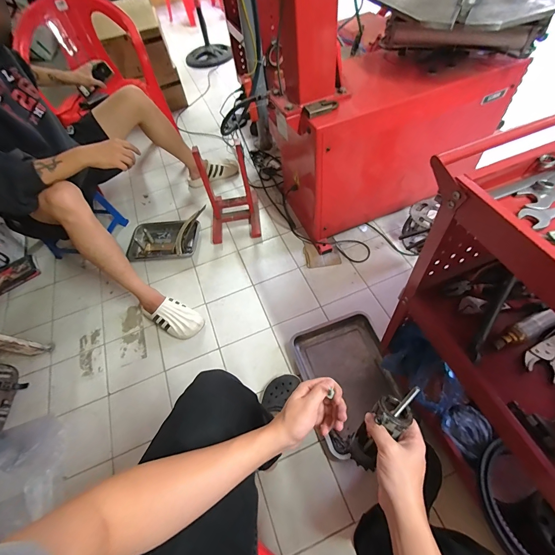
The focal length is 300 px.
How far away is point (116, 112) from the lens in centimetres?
107.9

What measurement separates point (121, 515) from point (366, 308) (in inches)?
35.01

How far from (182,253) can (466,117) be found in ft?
3.780

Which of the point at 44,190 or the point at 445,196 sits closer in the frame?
the point at 445,196

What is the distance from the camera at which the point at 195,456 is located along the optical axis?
14.91 inches

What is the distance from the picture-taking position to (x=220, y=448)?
39.0 cm

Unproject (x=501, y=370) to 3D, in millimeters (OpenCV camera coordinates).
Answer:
(436, 181, 582)

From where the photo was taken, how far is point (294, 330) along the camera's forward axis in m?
1.057

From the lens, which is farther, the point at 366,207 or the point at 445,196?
the point at 366,207

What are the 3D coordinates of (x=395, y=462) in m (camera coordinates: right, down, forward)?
(0.143, 0.224, 0.363)

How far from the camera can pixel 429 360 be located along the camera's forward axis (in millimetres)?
793

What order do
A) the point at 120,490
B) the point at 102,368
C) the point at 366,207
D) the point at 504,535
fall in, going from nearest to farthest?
the point at 120,490 → the point at 504,535 → the point at 102,368 → the point at 366,207

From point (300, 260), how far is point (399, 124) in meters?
0.612

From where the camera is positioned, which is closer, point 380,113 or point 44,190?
point 44,190

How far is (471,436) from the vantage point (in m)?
0.745

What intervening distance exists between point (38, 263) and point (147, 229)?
18.67 inches

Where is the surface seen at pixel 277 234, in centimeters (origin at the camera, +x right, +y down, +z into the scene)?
(0.1, -18.6, 130.9)

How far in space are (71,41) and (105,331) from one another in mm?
1303

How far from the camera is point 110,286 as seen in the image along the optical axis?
4.024ft

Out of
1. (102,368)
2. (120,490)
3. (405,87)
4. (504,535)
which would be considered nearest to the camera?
(120,490)

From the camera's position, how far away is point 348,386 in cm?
93.2

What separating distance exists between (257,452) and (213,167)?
1376 millimetres

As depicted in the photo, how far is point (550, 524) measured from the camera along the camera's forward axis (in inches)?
24.58
